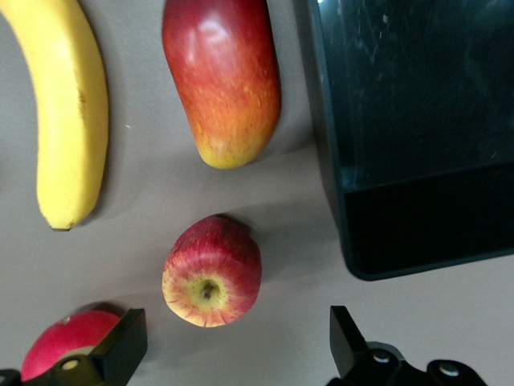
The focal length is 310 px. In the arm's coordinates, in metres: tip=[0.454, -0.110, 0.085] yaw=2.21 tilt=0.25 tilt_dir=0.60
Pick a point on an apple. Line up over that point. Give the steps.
Apple: at (212, 272)
Going straight down, the gripper lands at: (243, 278)
Error right in the picture: about -0.019 m
Error up in the picture: about 0.004 m
Picture right, in the arm's axes = (cos(yaw), sin(yaw)) = (cos(2.21), sin(2.21)) = (-0.597, 0.803)
Picture up, in the arm's axes = (-sin(yaw), cos(yaw)) = (-0.803, -0.597)
Move = error right * picture right + error up * picture up = -0.019 * (-0.597, 0.803) + 0.004 * (-0.803, -0.597) = (0.008, -0.018) m
Target = tip + move = (0.454, -0.110) + (0.008, -0.018) = (0.462, -0.128) m
Length of the move = sqrt(0.008^2 + (-0.018)^2) = 0.01970 m
Already lined up (within 0.02 m)? 0.01970 < 0.02, so yes
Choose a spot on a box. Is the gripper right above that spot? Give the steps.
Box: at (418, 120)
Going straight down, the gripper lands at: (243, 278)
Error right in the picture: about 0.124 m
Error up in the picture: about 0.088 m
Picture right, in the arm's axes = (cos(yaw), sin(yaw)) = (cos(2.21), sin(2.21)) = (-0.597, 0.803)
Picture up, in the arm's axes = (-sin(yaw), cos(yaw)) = (-0.803, -0.597)
Move = error right * picture right + error up * picture up = 0.124 * (-0.597, 0.803) + 0.088 * (-0.803, -0.597) = (-0.145, 0.047) m
Target = tip + move = (0.454, -0.110) + (-0.145, 0.047) = (0.309, -0.063) m
Length of the move = sqrt((-0.145)^2 + 0.047^2) = 0.152 m
Lined up (within 0.02 m)? 0.152 >= 0.02, so no
